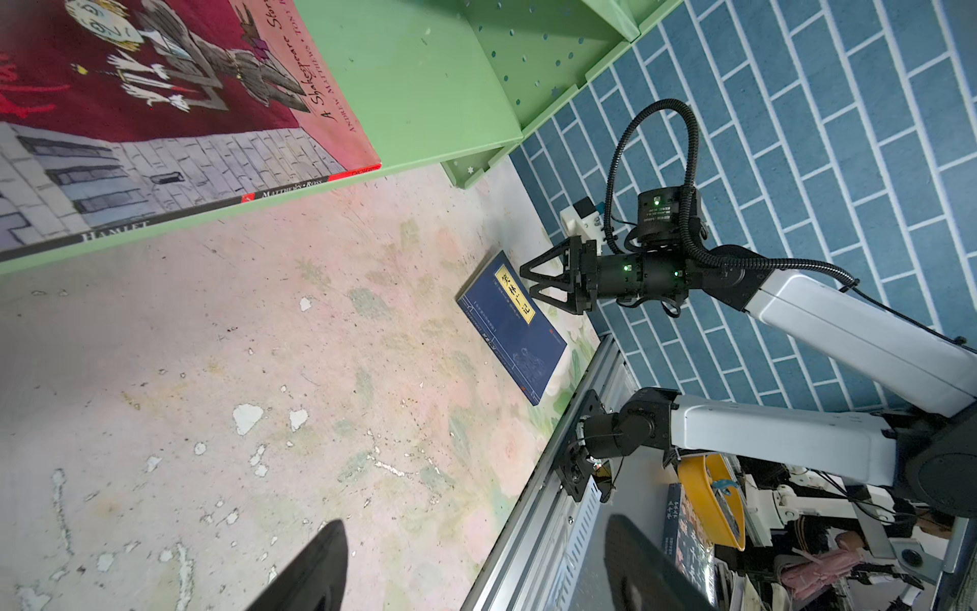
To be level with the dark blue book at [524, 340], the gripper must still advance 39.3 cm.
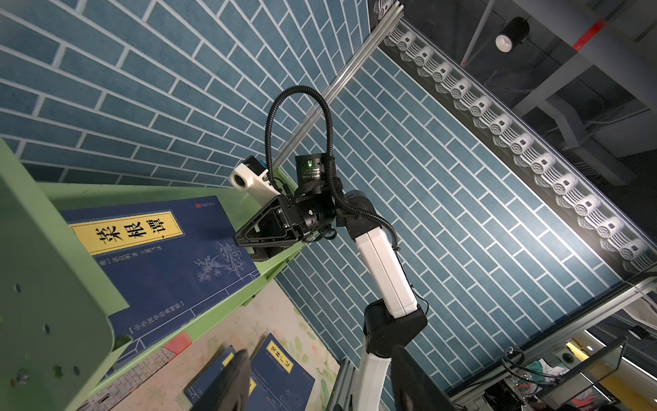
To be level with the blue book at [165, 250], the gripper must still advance 16.7 cm.
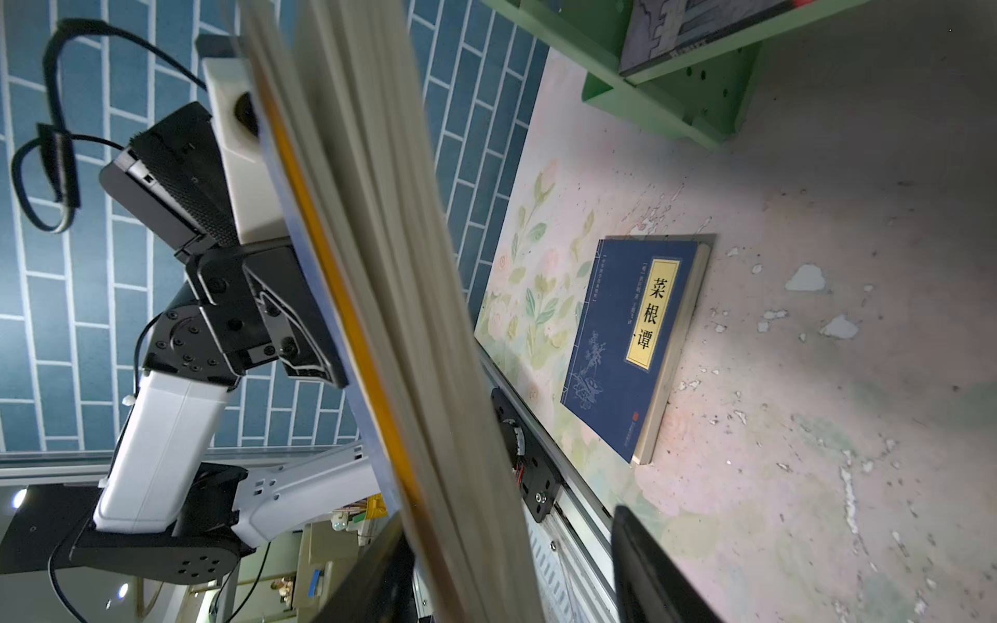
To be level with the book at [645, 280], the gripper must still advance 25.1 cm.
